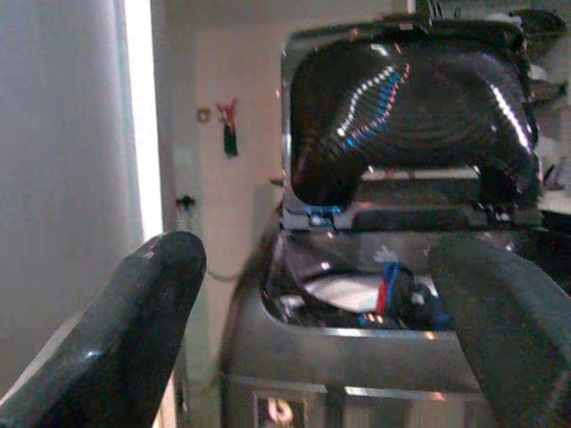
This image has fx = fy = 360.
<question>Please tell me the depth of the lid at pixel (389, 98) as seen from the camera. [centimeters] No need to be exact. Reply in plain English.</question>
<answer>The camera sees the lid at pixel (389, 98) at a depth of 62 centimeters.</answer>
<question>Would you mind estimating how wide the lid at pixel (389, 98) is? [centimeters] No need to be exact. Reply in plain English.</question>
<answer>The lid at pixel (389, 98) has a width of 44 centimeters.</answer>
